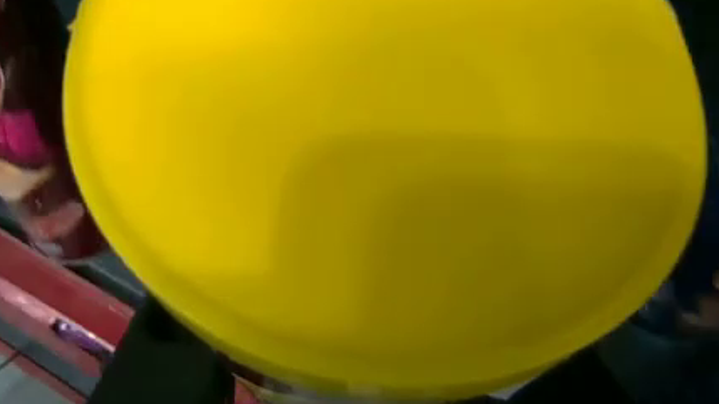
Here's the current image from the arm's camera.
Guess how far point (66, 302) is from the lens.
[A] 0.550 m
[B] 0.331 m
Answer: B
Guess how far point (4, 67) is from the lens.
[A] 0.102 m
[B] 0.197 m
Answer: B
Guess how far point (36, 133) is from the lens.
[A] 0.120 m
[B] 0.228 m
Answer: B
